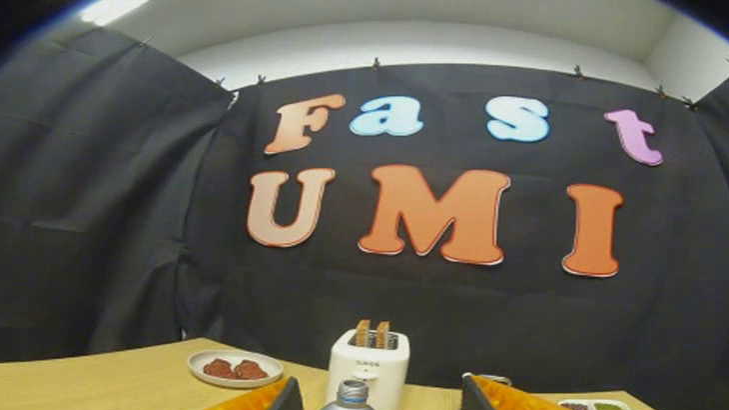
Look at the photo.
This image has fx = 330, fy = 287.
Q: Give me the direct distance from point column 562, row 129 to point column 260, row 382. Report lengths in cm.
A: 105.5
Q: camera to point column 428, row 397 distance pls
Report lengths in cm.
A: 57.6
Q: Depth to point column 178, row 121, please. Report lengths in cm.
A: 99.8
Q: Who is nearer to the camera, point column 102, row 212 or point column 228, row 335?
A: point column 102, row 212
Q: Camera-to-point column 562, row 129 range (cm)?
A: 79.8
